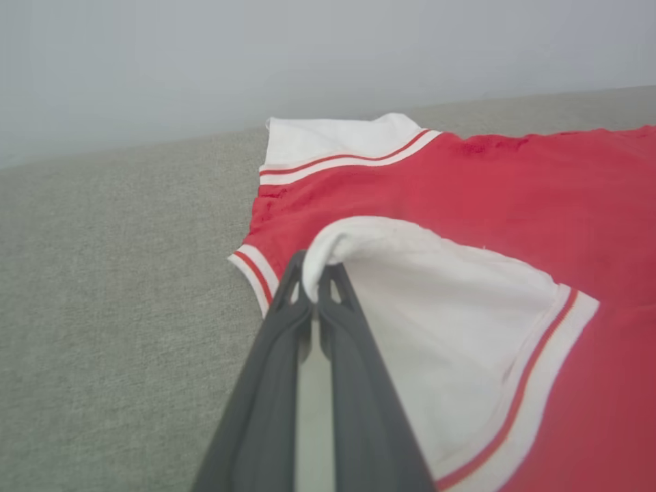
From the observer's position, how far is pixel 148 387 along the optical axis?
0.160m

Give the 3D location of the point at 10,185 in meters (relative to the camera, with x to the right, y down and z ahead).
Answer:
(-0.264, -0.050, 0.266)

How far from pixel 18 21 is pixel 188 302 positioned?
41.2cm

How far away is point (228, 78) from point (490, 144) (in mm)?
345

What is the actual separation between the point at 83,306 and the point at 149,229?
0.205 ft

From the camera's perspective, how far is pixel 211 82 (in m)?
0.436

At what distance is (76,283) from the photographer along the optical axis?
19.7 cm

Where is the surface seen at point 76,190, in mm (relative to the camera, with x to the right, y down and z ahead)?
(-199, -44, 258)

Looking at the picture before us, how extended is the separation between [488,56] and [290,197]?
1.529 ft

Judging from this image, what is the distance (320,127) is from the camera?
28.6 centimetres

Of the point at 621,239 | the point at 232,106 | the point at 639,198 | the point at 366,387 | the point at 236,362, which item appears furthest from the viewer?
the point at 232,106

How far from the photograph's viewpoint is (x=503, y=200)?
24.4 cm

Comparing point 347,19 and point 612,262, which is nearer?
point 612,262

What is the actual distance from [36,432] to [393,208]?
0.226 m

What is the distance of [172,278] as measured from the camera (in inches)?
7.87

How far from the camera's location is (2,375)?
0.162m

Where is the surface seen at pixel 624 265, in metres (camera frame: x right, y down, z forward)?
(0.189, 0.013, 0.205)

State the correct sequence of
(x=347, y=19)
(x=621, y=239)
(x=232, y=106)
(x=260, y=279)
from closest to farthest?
1. (x=260, y=279)
2. (x=621, y=239)
3. (x=347, y=19)
4. (x=232, y=106)

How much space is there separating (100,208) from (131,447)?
172mm

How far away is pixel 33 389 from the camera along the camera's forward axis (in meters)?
0.158

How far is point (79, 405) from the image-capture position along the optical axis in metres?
0.154

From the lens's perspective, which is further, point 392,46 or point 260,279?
point 392,46

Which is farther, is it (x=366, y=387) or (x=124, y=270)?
(x=124, y=270)
